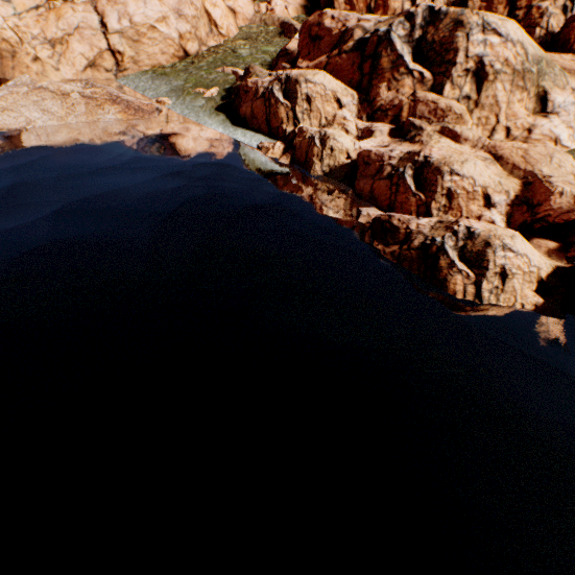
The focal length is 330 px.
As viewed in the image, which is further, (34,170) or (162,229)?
(34,170)

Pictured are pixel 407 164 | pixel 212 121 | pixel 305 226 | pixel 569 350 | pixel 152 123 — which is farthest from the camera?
pixel 212 121

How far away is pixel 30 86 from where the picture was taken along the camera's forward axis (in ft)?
64.9

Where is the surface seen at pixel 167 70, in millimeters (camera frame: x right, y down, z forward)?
(-11803, -21457, 31794)

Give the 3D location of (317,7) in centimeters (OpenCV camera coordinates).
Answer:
(411, -3833, 4370)

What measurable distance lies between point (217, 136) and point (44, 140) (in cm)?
1038

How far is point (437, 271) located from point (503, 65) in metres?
16.6

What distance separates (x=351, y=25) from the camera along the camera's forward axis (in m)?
23.4

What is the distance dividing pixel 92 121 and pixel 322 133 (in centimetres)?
1565

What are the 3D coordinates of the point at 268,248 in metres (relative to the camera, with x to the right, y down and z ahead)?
(-0.79, -1.67, 13.85)

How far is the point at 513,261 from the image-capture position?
12.9 metres

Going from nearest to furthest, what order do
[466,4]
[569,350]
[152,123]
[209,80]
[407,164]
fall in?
[569,350] → [407,164] → [152,123] → [209,80] → [466,4]

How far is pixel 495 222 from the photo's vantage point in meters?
16.2

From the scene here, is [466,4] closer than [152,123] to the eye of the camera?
No

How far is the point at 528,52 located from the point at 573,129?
5.80 meters

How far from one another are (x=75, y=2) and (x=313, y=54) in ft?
88.6

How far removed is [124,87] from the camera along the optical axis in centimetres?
3017

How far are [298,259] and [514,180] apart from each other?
12.2 m

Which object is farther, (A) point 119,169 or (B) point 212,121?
(B) point 212,121

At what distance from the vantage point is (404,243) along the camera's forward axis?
1439cm

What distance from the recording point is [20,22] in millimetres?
30253

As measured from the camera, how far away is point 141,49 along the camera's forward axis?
31.6 m

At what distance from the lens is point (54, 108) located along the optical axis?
20658 millimetres
